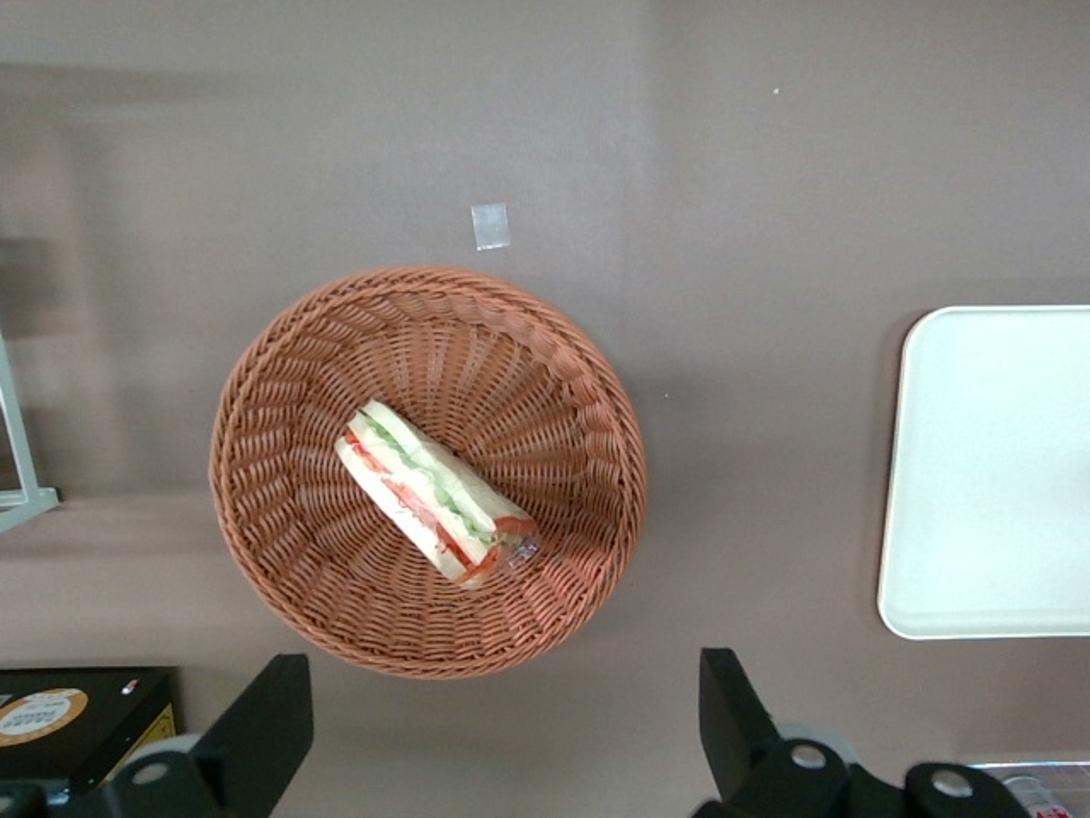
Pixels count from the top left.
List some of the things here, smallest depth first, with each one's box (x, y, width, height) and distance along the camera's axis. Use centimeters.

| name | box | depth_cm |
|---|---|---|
| wrapped sandwich | [336, 400, 202, 188] | 40.0 |
| black box | [0, 666, 177, 137] | 46.6 |
| brown wicker basket | [211, 268, 434, 410] | 47.9 |
| white rectangular tray | [879, 307, 211, 332] | 51.6 |

